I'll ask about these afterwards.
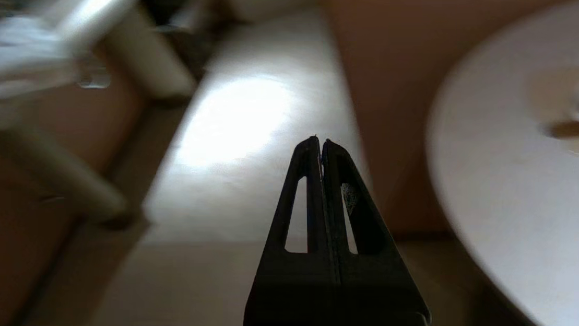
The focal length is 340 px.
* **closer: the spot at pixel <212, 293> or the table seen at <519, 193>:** the table seen at <519, 193>
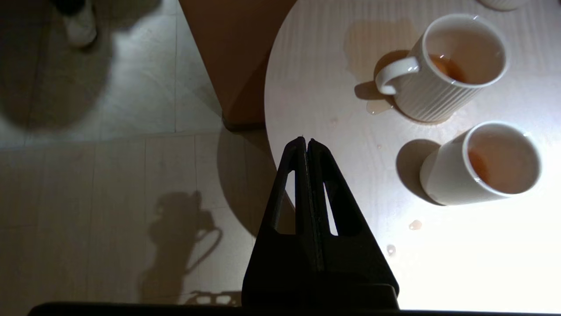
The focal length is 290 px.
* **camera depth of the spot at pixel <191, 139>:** 1.2 m
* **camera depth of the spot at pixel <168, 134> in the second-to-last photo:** 2.1 m
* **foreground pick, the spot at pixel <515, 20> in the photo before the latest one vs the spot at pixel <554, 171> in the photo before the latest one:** the spot at pixel <554, 171> in the photo before the latest one
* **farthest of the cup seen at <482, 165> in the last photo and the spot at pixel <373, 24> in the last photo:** the spot at pixel <373, 24> in the last photo
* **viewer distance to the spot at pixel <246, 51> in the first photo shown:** 2.4 m
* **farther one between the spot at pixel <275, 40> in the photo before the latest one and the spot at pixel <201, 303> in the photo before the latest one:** the spot at pixel <275, 40> in the photo before the latest one
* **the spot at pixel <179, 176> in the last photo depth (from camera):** 1.2 m
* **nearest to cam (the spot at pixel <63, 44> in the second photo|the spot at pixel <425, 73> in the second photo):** the spot at pixel <425, 73> in the second photo
